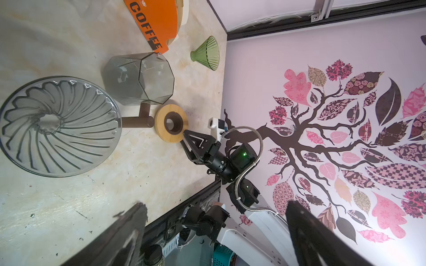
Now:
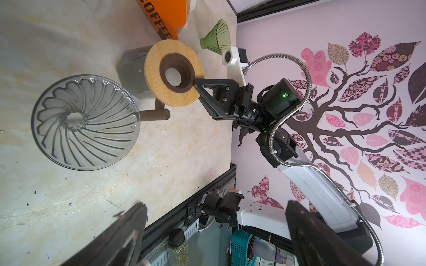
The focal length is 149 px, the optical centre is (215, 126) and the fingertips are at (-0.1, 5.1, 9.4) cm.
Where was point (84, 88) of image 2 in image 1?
[63, 89]
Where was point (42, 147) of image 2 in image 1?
[5, 150]
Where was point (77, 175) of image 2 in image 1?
[45, 182]
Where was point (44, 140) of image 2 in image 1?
[9, 142]
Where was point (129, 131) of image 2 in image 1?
[109, 137]
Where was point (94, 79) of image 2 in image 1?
[76, 81]
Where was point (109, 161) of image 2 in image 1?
[83, 168]
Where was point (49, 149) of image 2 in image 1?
[14, 152]
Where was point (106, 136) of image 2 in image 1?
[83, 141]
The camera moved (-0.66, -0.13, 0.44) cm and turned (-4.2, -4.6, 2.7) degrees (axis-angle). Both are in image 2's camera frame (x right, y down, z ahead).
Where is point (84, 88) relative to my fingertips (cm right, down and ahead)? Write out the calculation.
Match in image 1: (63, 89)
Lens distortion: small
With the camera's turn undone = (63, 89) rotated by (4.2, 4.6, -2.7) degrees = (81, 87)
Disparity in x = 81 - 84 = -3 px, too small to triangulate
Estimated depth ≈ 18.1 cm
Right of the camera ≈ -16.0 cm
Down from the camera ≈ -4.4 cm
Offset = (right, down, depth) - fingertips = (-16.0, -4.4, 18.1) - (-0.1, 5.1, 9.4) = (-15.9, -9.5, 8.7) cm
Would closing now pinch that exact spot? no
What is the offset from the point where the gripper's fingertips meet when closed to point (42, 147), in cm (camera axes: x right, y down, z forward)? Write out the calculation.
Match in image 1: (5, 150)
Lens distortion: small
With the camera's turn undone = (5, 150) rotated by (4.2, 4.6, -2.7) degrees = (40, 146)
Disparity in x = 40 - 42 = -2 px, too small to triangulate
Estimated depth ≈ 14.8 cm
Right of the camera = (x - centre x) × depth / focal length = (42 - 215) × 14.8 / 149 = -17.2 cm
Down from the camera = (y - centre y) × depth / focal length = (147 - 126) × 14.8 / 149 = 2.1 cm
Offset = (right, down, depth) - fingertips = (-17.2, 2.1, 14.8) - (-0.1, 5.1, 9.4) = (-17.1, -3.0, 5.4) cm
Would closing now pinch that exact spot? no
